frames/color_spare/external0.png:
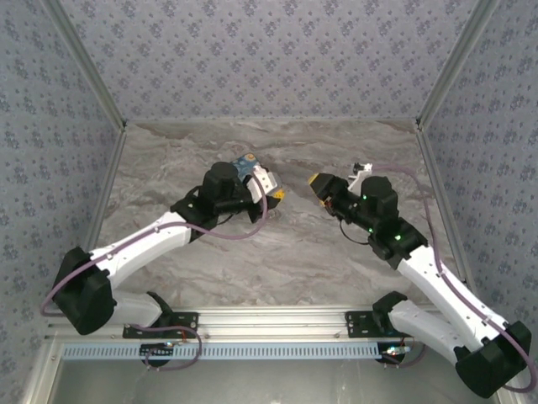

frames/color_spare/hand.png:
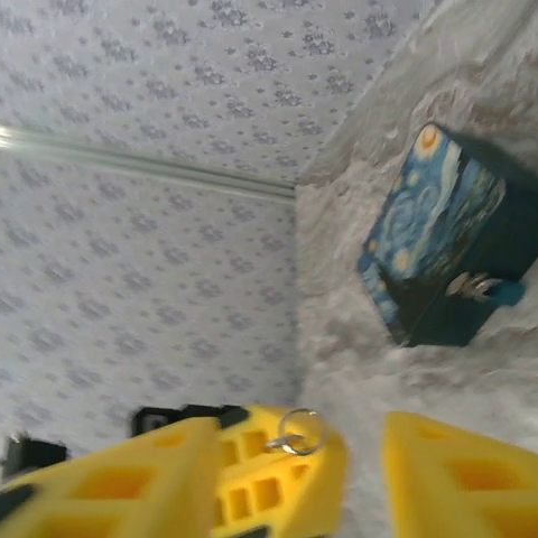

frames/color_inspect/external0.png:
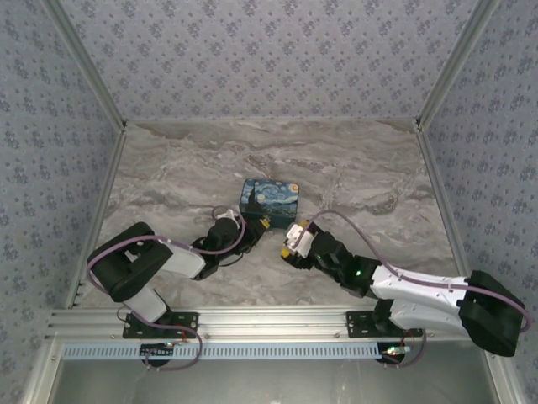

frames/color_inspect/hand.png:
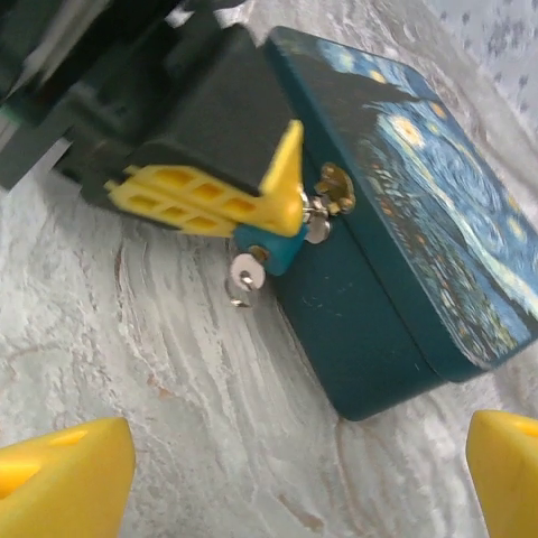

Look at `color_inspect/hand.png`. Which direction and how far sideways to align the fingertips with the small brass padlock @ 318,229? Right: 0.009 m
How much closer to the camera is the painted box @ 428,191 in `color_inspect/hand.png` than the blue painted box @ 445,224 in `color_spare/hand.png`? 0.160 m
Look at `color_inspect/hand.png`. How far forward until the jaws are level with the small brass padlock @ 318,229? 0.106 m
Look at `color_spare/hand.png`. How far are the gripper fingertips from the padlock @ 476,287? 0.305 m
